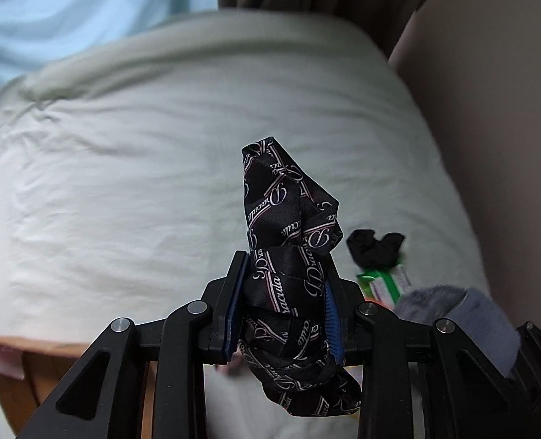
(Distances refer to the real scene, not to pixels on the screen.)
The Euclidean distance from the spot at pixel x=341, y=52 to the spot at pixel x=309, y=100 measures 6.0 in.
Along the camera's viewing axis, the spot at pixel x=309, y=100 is 15.2 in out.
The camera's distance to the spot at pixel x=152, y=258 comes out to 11.6 in.
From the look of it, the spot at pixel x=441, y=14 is 14.7 in from the camera.
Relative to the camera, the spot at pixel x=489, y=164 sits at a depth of 16.5 in.
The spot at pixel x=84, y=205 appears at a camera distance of 11.8 in.
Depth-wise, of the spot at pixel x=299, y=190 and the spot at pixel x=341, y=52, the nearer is the spot at pixel x=299, y=190.
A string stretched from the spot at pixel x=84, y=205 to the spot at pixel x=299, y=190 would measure 13.1 in.
